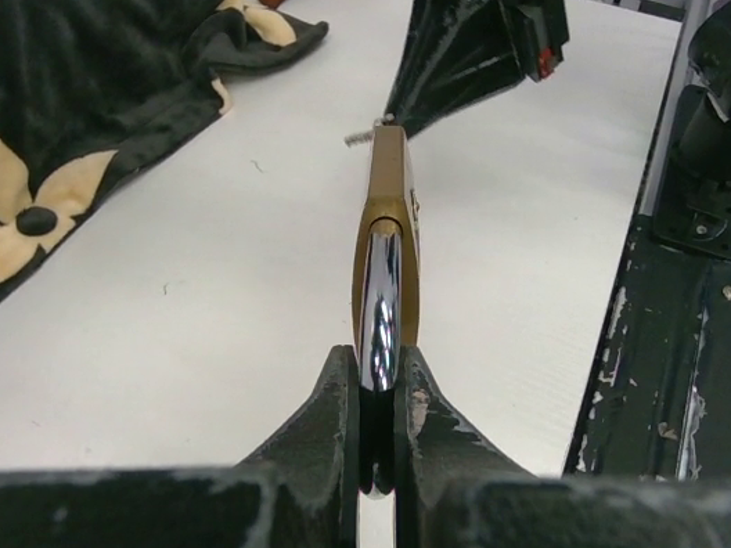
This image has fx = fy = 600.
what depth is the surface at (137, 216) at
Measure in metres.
Approximately 0.488 m.
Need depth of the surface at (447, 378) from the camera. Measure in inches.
Somewhere near 15.9 in.
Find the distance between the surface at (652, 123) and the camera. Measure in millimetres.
Approximately 540 mm.
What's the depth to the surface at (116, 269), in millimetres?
Its depth is about 460 mm.
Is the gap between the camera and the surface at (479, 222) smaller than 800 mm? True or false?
True.
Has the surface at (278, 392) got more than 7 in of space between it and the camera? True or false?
True.
